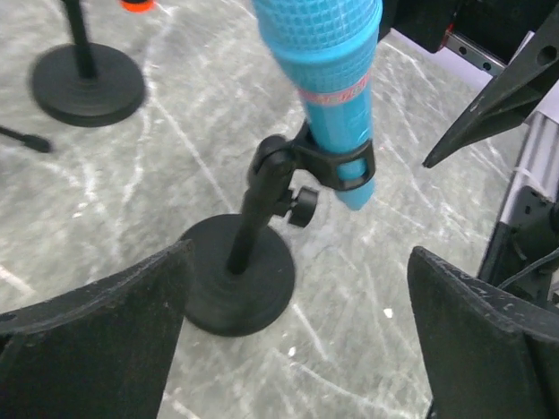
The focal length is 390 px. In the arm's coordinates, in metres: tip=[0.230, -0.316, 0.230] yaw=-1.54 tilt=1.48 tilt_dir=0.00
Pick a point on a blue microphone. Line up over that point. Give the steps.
Blue microphone: at (318, 22)
Going straight down, the gripper lands at: (232, 363)
Gap right in the image: about -0.012 m, ignoring height (the point only appears right of the landing spot because of the viewpoint)
Gap up in the image: about 0.049 m
Image right, in the arm's axes = (cos(yaw), sin(yaw)) = (cos(-1.54), sin(-1.54)) = (0.031, -1.000)
Image up, in the arm's axes = (-sin(yaw), cos(yaw)) = (1.000, 0.031)
Move = gap right * image right + gap up * image up = -0.012 * (0.031, -1.000) + 0.049 * (1.000, 0.031) = (0.049, 0.014) m
New position = tip + move = (0.230, -0.316) + (0.049, 0.014) = (0.279, -0.302) m
Length of the move = sqrt(0.049^2 + 0.014^2) = 0.051 m
Lined up already (within 0.02 m)? 0.051 >= 0.02, so no
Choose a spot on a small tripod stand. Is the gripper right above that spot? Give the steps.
Small tripod stand: at (86, 82)
Going straight down, the gripper lands at: (232, 363)
Gap right in the image: about -0.184 m
Gap up in the image: about 0.254 m
Image right, in the arm's axes = (cos(yaw), sin(yaw)) = (cos(-1.54), sin(-1.54)) = (0.031, -1.000)
Image up, in the arm's axes = (-sin(yaw), cos(yaw)) = (1.000, 0.031)
Move = gap right * image right + gap up * image up = -0.184 * (0.031, -1.000) + 0.254 * (1.000, 0.031) = (0.248, 0.192) m
New position = tip + move = (0.230, -0.316) + (0.248, 0.192) = (0.478, -0.124) m
Length of the move = sqrt(0.248^2 + 0.192^2) = 0.314 m
Lined up (within 0.02 m)? 0.314 >= 0.02, so no
